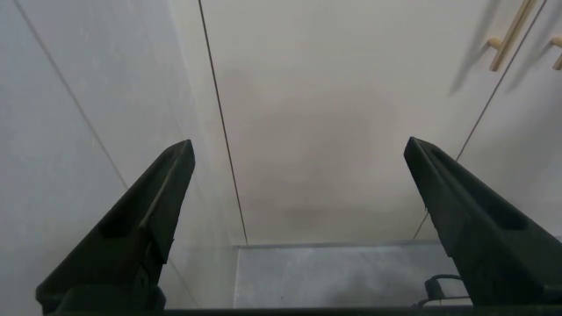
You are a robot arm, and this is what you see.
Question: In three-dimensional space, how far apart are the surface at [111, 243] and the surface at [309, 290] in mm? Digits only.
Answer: 662

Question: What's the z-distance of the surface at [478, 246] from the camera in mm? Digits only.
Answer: 83

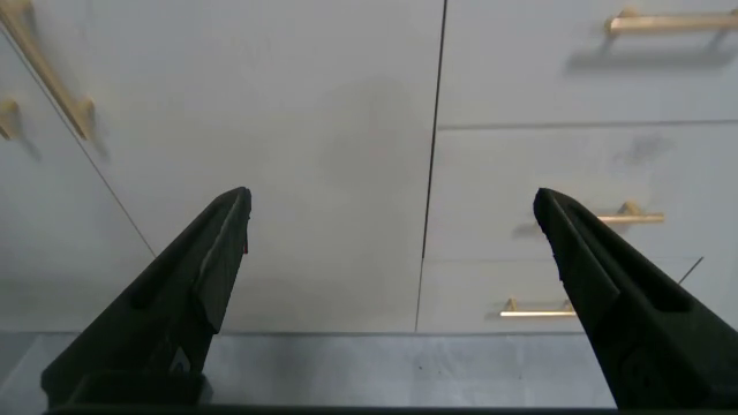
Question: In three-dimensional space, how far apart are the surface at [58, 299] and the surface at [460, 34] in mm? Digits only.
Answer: 651

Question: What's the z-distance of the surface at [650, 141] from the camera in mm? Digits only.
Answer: 344

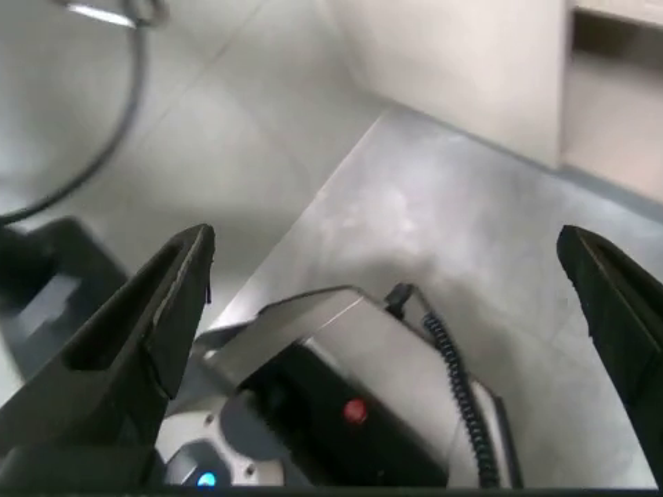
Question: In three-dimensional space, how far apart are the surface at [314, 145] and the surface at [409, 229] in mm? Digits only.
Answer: 253

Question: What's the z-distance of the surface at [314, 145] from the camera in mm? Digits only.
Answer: 903

